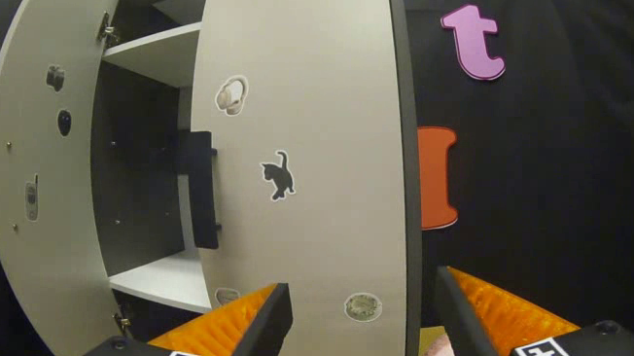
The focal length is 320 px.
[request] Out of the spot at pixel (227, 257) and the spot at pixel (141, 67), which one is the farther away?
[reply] the spot at pixel (141, 67)
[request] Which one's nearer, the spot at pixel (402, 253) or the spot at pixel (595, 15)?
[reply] the spot at pixel (402, 253)
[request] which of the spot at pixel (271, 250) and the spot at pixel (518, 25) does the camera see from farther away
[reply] the spot at pixel (518, 25)
